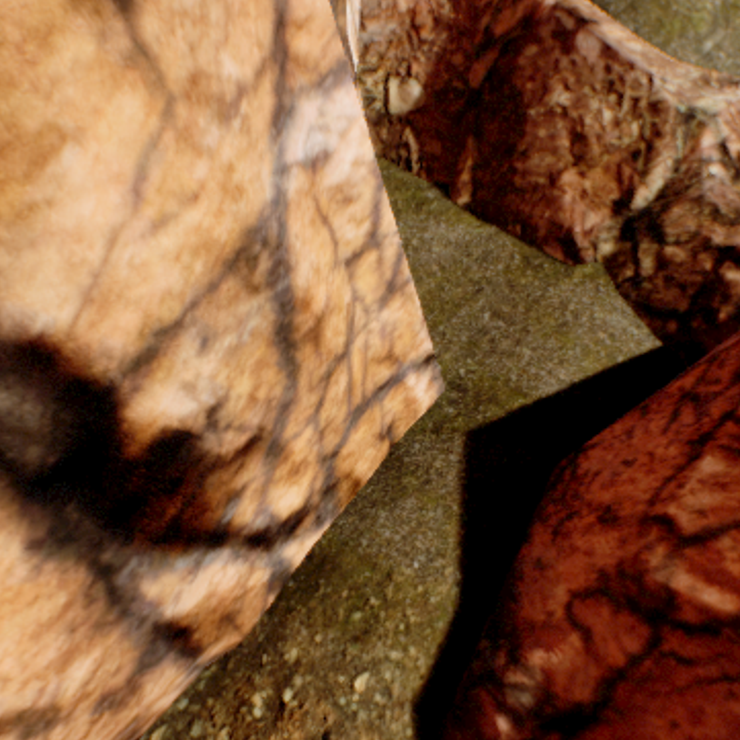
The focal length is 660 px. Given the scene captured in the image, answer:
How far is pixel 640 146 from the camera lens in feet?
34.0

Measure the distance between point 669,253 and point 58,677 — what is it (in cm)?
920

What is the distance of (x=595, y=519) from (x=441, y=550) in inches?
72.2

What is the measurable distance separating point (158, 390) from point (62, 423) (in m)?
0.78

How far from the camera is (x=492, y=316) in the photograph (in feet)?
33.3

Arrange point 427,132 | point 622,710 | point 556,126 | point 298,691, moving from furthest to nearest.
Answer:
point 427,132, point 556,126, point 298,691, point 622,710

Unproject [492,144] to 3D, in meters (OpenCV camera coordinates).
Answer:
(2.09, -3.71, 11.40)

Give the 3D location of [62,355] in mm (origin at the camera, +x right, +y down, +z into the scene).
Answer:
(-1832, -63, 4023)

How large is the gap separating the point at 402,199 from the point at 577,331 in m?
4.21

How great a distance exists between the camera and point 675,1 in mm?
12826

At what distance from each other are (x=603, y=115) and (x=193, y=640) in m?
9.54

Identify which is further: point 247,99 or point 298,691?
point 298,691

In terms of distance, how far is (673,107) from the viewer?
406 inches

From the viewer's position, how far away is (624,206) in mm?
10283

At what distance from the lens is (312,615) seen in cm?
730

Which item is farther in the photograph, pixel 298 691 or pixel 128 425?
pixel 298 691

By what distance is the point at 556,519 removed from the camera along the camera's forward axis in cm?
713

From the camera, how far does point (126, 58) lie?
3.73 meters

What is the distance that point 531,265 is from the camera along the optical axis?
10.6m

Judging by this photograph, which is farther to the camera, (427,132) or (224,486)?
(427,132)

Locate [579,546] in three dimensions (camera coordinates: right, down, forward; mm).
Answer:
(2173, 1843, 6560)

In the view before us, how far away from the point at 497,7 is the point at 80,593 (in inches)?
473

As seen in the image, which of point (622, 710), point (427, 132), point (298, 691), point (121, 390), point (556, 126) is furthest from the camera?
point (427, 132)
